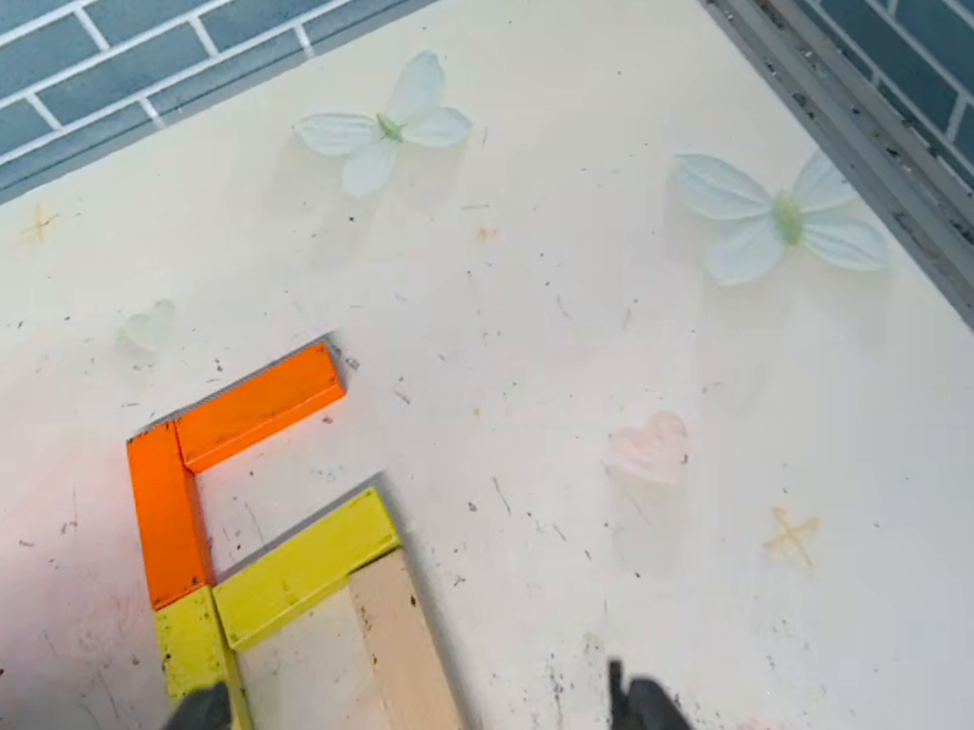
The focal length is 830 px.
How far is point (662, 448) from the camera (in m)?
0.390
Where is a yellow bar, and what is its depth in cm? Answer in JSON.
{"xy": [196, 659], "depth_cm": 38.0}
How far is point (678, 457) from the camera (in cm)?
38.5
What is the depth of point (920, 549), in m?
0.342
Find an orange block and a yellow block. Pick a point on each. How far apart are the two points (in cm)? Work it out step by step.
Orange block: pixel (294, 388), depth ≈ 44.2 cm
Yellow block: pixel (310, 562), depth ≈ 39.1 cm
Offset in the image plane ≈ 7.0 cm
Depth offset = 44.2 - 39.1 = 5.1 cm
Straight-line distance = √(offset in the image plane² + depth offset²) = √(7.0² + 5.1²) = 8.7 cm
